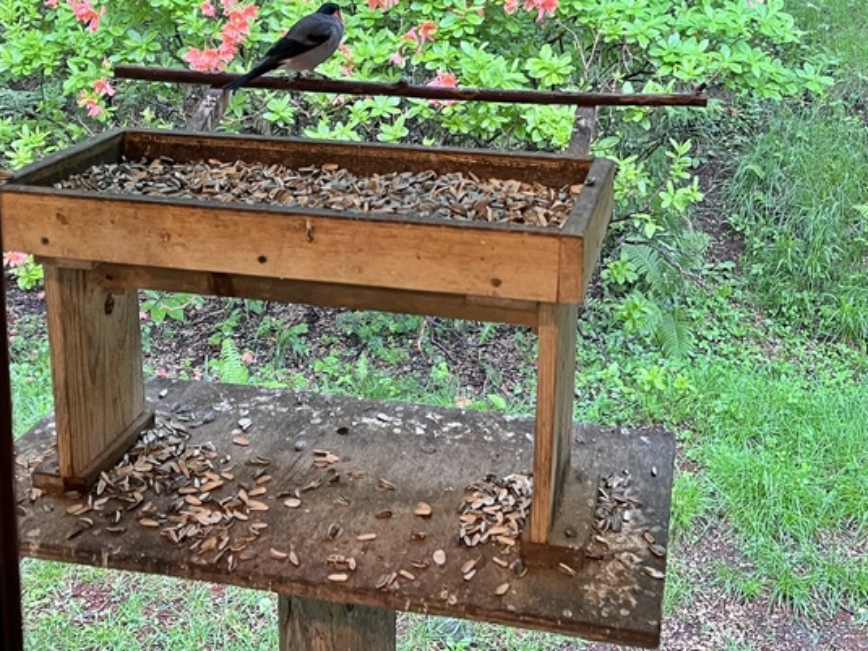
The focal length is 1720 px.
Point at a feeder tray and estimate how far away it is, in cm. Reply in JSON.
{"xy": [294, 267], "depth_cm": 157.4}
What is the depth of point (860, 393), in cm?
285.8
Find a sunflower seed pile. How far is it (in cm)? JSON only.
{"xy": [335, 192], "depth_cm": 178.3}
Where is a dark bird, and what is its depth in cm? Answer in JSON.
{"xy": [300, 44], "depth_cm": 206.1}
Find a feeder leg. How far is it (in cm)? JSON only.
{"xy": [552, 414], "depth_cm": 161.1}
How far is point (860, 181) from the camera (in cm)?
306.3
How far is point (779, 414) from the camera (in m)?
2.829
